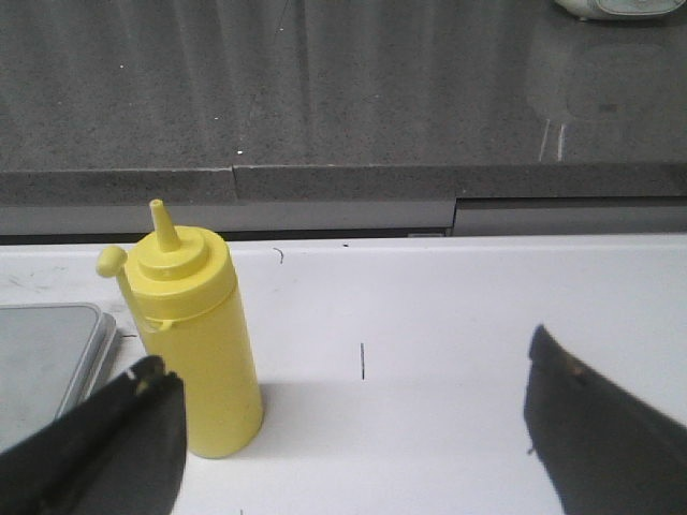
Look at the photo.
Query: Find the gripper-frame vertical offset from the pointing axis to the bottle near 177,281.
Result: Down: 4.6 cm
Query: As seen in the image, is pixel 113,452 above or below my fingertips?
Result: Below
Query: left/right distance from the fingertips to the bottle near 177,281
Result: Left: 9.1 cm
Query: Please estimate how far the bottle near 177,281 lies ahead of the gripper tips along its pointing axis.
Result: Approximately 15.8 cm
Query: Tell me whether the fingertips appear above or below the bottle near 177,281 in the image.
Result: Below
